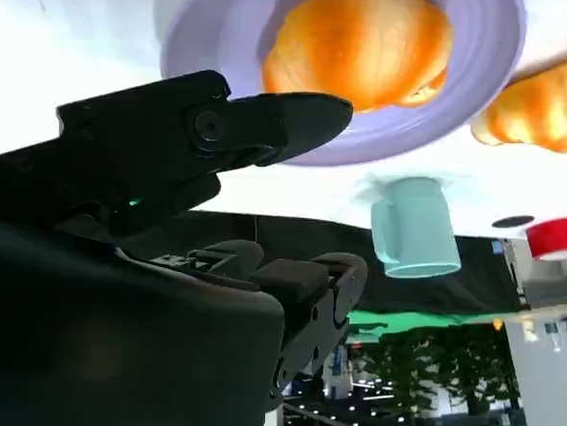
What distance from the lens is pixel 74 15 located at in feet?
0.65

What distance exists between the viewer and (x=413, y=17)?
170mm

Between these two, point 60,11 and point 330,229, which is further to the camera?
point 330,229

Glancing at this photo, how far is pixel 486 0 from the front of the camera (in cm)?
17.6

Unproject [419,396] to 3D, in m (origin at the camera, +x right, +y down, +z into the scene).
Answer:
(1.450, 1.962, 3.980)

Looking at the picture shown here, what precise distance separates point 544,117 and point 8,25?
1.048 feet

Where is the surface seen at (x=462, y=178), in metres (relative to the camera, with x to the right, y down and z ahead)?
(0.195, -0.037, 0.407)

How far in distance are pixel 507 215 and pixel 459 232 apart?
0.09 m

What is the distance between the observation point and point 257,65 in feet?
0.75

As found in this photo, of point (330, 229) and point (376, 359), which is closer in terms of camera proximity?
point (330, 229)

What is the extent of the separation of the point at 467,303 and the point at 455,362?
11.572 feet

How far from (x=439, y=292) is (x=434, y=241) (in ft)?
1.95

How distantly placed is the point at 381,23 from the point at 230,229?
0.67m

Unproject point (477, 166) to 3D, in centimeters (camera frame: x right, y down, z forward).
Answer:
(19.8, -4.8, 38.0)

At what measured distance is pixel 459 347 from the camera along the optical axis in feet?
12.72

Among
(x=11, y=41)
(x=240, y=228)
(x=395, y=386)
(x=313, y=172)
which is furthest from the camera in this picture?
(x=395, y=386)

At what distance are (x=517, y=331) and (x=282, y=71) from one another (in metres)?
2.53

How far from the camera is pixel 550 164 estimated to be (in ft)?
1.24

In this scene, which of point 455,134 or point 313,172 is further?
point 313,172

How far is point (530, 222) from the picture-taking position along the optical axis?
0.56 m

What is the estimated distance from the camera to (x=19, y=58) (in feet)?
0.74

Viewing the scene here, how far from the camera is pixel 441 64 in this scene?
18.5cm

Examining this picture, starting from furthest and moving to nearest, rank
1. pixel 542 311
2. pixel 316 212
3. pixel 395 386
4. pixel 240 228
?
pixel 395 386
pixel 542 311
pixel 240 228
pixel 316 212
